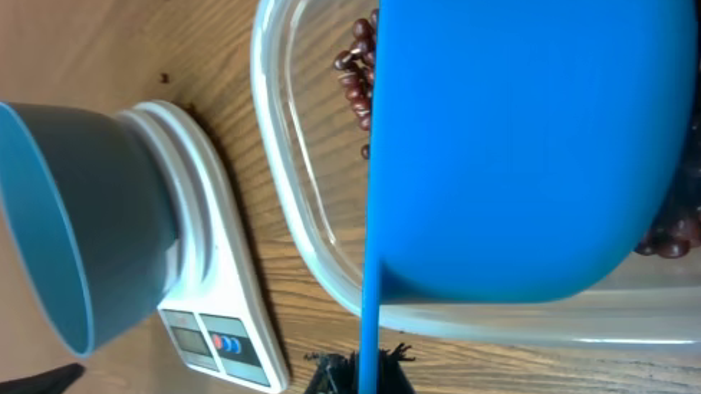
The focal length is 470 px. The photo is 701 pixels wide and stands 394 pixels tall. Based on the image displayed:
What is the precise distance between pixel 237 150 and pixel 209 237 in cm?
6.0

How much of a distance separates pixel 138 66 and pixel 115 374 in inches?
18.67

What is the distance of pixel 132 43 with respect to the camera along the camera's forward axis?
0.38 meters

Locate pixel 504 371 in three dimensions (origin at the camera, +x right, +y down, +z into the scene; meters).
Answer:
(0.068, 0.077, 0.199)

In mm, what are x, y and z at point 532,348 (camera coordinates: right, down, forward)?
(75, 62, 187)

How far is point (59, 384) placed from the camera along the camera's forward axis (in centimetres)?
40.9

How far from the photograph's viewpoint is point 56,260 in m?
0.37

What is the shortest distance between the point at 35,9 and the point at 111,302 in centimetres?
42.5

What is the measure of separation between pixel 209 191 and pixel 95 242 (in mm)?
72

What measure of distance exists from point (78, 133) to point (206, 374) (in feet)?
0.85

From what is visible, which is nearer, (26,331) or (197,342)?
(197,342)

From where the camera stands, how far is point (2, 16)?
0.62 metres

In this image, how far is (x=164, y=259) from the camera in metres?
0.29

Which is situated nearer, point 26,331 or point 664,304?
point 664,304

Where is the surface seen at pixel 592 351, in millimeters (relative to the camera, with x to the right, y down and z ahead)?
(91, 58, 169)

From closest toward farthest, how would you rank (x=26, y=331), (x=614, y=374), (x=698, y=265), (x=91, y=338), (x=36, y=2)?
1. (x=698, y=265)
2. (x=614, y=374)
3. (x=91, y=338)
4. (x=36, y=2)
5. (x=26, y=331)

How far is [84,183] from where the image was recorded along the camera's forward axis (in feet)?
0.83

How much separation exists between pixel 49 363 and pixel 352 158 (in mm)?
1016

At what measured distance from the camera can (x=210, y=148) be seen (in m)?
0.31

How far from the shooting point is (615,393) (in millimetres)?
167

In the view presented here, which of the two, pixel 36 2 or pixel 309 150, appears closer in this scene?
pixel 309 150

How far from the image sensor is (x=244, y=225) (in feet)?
1.06

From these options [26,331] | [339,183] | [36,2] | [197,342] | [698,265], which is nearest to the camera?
[698,265]
